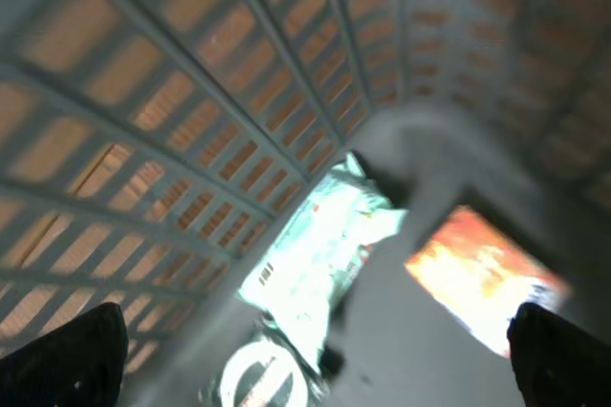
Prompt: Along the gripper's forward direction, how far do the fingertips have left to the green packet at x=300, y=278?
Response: Something like 138 millimetres.

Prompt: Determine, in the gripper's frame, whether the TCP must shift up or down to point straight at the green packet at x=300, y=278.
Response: Go down.

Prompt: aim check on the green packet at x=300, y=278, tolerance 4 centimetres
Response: no

